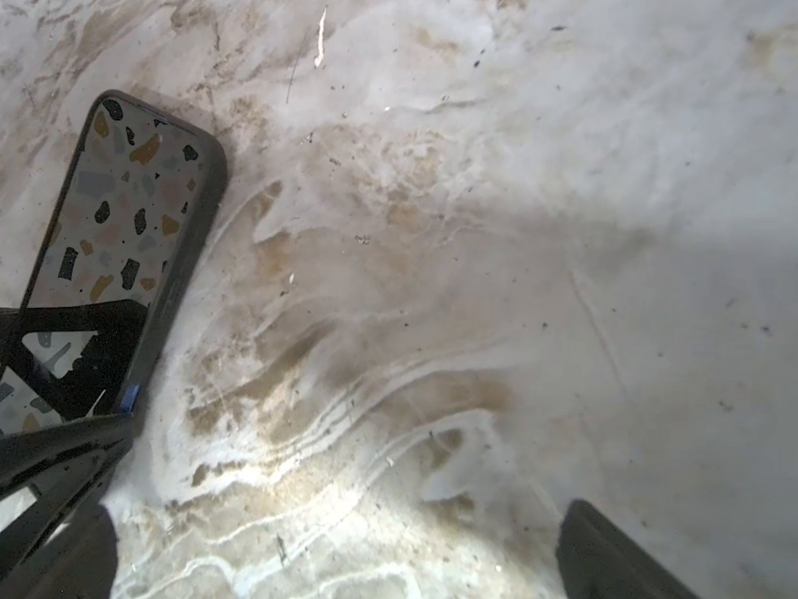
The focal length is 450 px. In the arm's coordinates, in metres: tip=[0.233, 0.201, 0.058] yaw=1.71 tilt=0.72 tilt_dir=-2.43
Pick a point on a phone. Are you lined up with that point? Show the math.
Phone: pixel (144, 186)
Going straight down, the gripper lands at: (398, 467)
Offset right in the picture ≈ -0.095 m
Offset up in the picture ≈ 0.090 m
Picture right, in the arm's axes = (cos(yaw), sin(yaw)) = (cos(1.71), sin(1.71)) = (-0.139, 0.990)
Picture up, in the arm's axes = (-sin(yaw), cos(yaw)) = (-0.990, -0.139)
Move = offset right × picture right + offset up × picture up = -0.095 × (-0.139, 0.990) + 0.090 × (-0.990, -0.139) = (-0.076, -0.107) m
Goal = tip + move = (0.233, 0.201) + (-0.076, -0.107) = (0.157, 0.094) m
Distance to move = √((-0.076)² + (-0.107)²) = 0.131 m
Lined up (within 0.02 m)? 0.131 ≥ 0.02, so no
